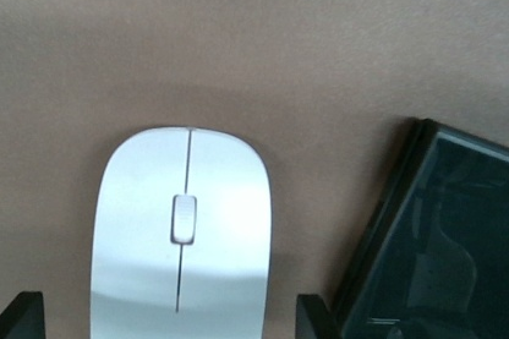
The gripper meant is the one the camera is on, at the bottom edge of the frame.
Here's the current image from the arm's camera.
- For alignment with the white mouse at [180, 267], what lateral step should the arm take (cm)?
- 0.4 cm right or so.
- The gripper needs to line up with the black phone at [471, 267]; what side-to-side move does that take (cm)?
- My estimate is 10.0 cm right.
